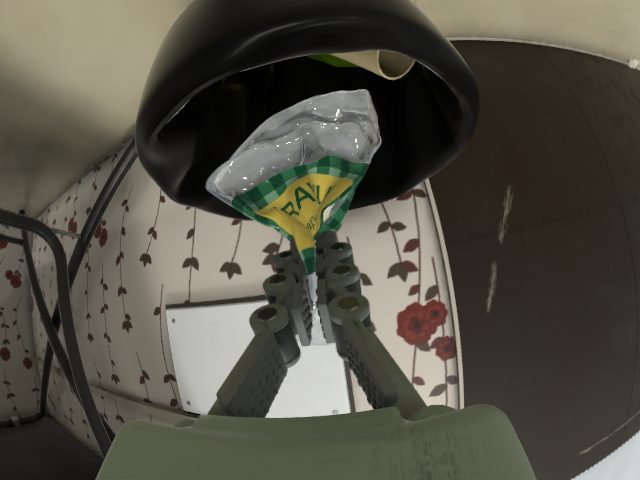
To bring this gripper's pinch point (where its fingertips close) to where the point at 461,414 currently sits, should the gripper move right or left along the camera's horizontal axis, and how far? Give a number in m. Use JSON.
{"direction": "right", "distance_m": 0.027}

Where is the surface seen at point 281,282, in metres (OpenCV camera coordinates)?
(-0.017, 0.018, 0.111)

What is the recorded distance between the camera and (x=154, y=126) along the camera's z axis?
8.4 cm

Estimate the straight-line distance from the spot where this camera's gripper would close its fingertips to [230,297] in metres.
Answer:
0.188

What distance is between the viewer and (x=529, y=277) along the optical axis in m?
0.215

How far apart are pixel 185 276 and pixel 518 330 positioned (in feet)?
1.331

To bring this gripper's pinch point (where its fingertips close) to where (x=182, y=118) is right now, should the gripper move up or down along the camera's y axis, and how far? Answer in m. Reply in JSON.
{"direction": "up", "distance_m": 0.074}

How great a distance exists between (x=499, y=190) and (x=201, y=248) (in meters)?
0.366

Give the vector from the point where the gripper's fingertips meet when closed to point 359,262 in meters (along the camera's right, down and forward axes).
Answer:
(0.043, 0.010, 0.119)

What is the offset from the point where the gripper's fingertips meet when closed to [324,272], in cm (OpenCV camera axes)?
(0.4, 0.2, -3.2)

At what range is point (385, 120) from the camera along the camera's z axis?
22.0 cm

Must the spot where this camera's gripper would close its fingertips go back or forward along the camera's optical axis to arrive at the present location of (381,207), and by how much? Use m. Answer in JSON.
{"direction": "forward", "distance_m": 0.124}

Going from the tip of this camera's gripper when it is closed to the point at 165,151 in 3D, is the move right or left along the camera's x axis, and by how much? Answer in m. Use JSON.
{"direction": "left", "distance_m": 0.075}

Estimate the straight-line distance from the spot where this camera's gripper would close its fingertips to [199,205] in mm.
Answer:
98

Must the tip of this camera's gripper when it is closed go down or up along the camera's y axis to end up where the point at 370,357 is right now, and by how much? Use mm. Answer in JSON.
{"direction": "down", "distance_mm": 20}

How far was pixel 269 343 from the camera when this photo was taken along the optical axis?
0.081 metres

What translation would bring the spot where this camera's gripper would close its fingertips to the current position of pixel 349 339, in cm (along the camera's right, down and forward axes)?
(1.2, 1.8, -7.1)

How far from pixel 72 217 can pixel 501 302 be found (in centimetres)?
82.8

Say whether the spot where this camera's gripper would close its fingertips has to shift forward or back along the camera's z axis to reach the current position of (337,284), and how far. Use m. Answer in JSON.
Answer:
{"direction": "back", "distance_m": 0.043}

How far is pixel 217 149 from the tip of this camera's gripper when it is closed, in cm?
12.8
